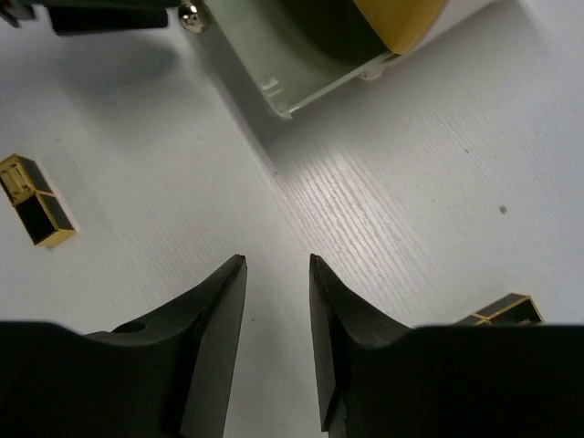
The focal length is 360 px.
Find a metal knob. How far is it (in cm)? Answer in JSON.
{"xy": [193, 15], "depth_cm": 24.2}
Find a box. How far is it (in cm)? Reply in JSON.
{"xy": [33, 200], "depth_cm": 27.7}
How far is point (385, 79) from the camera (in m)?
0.30
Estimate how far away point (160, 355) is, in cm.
5.7
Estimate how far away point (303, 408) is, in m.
0.28
